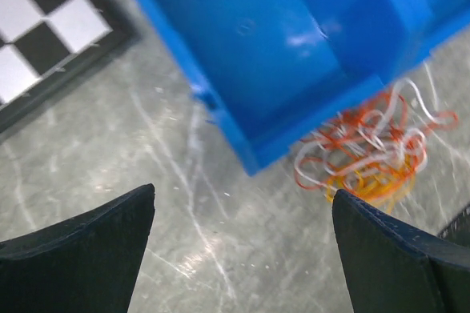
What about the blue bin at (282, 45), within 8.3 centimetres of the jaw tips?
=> No
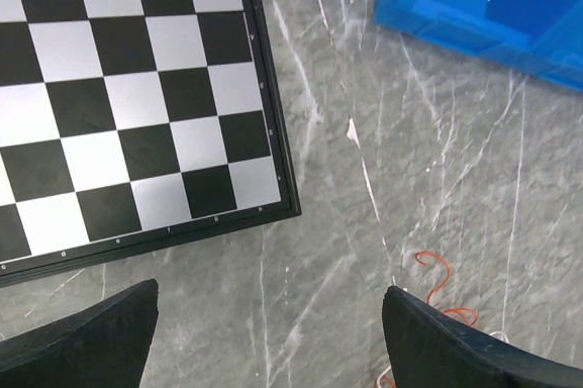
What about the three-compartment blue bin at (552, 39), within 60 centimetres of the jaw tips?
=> Yes
